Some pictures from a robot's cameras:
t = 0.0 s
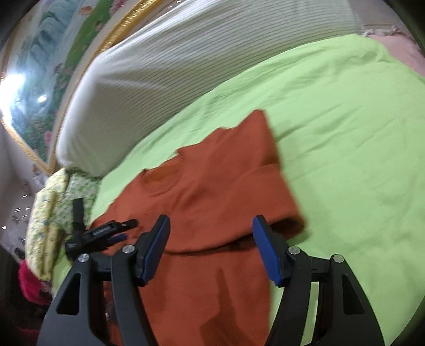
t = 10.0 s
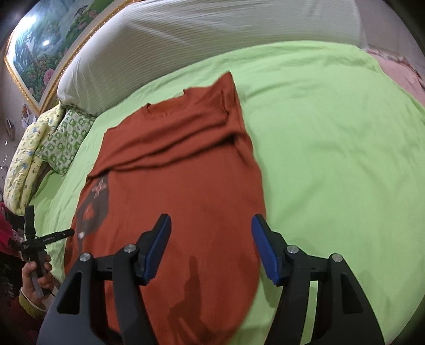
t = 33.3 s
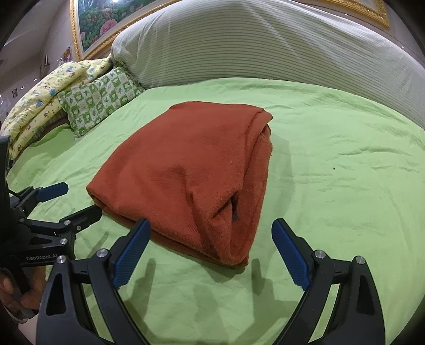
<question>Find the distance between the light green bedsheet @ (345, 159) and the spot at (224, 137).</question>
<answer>About 19.2 centimetres</answer>
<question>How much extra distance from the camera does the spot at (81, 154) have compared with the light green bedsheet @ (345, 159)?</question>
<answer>About 13.7 centimetres</answer>
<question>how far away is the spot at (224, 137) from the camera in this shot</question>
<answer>About 17.3 centimetres</answer>
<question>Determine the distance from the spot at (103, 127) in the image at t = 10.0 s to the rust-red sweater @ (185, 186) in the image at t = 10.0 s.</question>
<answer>About 52.5 centimetres</answer>
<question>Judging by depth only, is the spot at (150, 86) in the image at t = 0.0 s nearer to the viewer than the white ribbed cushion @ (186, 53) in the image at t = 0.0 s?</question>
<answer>No</answer>
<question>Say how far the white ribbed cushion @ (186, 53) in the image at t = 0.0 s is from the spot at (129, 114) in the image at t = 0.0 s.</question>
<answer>About 23.8 centimetres</answer>
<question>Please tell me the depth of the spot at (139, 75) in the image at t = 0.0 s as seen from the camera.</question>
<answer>About 33.4 centimetres</answer>
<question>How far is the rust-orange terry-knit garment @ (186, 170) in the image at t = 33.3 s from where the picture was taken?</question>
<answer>About 16.0 centimetres</answer>
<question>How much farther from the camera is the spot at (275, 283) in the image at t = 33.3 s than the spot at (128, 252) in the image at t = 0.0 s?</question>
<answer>3.4 centimetres</answer>
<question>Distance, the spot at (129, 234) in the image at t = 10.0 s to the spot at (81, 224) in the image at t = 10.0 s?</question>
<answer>About 18.4 centimetres</answer>
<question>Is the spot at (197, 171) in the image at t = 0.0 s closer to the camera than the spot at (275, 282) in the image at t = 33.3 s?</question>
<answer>No</answer>
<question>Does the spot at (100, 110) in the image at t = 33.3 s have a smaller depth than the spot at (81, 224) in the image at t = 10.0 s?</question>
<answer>No</answer>
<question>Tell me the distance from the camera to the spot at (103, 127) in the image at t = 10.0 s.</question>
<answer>About 51.1 centimetres</answer>
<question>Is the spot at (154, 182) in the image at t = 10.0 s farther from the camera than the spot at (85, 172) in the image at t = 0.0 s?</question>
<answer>No</answer>
